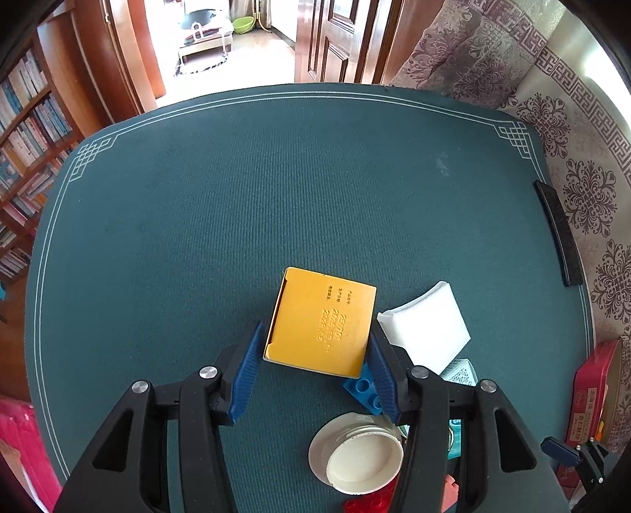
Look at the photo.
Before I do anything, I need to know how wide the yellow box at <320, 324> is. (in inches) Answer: 1.7 inches
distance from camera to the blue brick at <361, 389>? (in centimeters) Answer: 12.3 centimeters
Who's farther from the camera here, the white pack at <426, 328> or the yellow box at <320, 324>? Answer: the white pack
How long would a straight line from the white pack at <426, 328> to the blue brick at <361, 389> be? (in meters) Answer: 0.052 meters
